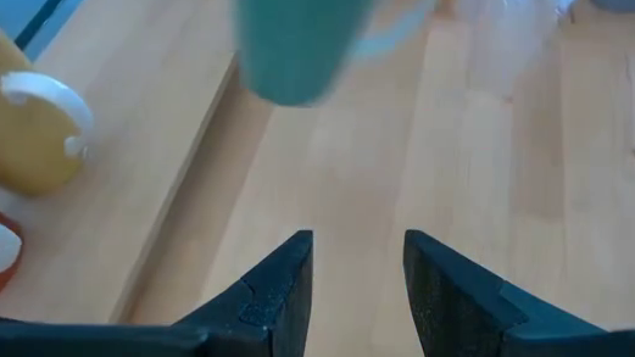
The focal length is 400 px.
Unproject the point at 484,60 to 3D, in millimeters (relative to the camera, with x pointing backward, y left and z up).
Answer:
(-431, -184, 130)

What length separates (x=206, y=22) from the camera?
42.4 cm

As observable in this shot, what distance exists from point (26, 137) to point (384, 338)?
299mm

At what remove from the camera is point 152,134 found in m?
0.36

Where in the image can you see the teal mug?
(296, 23)

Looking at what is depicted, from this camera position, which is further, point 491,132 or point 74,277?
point 491,132

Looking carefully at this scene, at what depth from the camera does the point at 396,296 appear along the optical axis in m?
0.32

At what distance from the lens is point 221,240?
0.36 meters

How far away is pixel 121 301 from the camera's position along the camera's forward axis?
0.975 ft

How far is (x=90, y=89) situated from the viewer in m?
0.39

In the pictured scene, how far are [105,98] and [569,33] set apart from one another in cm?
50.8

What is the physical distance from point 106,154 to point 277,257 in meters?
0.33

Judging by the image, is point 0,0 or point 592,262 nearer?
point 592,262

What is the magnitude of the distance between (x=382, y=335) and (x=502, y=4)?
1.346 ft

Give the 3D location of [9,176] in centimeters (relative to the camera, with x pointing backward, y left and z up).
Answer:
(-28.3, 22.3, 0.2)

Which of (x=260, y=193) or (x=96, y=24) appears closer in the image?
(x=260, y=193)

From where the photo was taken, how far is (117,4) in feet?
1.44

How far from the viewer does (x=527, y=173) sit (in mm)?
365
